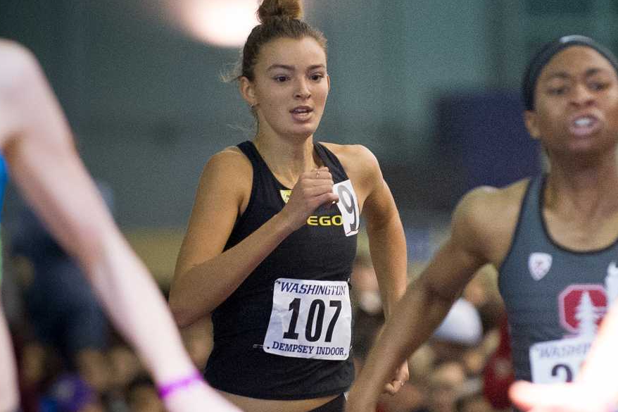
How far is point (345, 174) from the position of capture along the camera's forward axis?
28.5ft

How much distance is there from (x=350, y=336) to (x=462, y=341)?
6.35m

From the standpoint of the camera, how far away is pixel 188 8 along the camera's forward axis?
92.0 ft

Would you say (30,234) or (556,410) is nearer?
(556,410)

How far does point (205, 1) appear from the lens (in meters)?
26.9

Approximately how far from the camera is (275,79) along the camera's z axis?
849 cm

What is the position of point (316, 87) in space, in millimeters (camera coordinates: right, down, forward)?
(23, -376, 8440)

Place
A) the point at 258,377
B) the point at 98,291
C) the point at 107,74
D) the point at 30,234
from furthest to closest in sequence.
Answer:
the point at 107,74, the point at 30,234, the point at 258,377, the point at 98,291

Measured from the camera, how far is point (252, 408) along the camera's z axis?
8238mm

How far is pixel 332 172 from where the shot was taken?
28.2ft

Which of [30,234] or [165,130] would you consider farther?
[165,130]

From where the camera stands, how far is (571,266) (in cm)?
687

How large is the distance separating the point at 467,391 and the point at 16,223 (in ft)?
32.9

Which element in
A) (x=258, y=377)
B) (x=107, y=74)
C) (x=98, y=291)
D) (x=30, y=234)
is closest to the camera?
(x=98, y=291)

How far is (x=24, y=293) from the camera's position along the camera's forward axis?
21.8 metres

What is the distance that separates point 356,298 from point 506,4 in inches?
632

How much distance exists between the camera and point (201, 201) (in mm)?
8163

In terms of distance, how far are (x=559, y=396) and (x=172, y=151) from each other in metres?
22.7

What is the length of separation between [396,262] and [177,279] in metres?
1.22

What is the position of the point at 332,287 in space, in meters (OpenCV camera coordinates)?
(0.07, 0.26, 8.32)

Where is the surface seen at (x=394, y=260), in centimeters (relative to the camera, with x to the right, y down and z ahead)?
(29, 19, 916)

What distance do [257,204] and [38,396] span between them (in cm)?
791

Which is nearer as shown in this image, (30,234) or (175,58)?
(30,234)
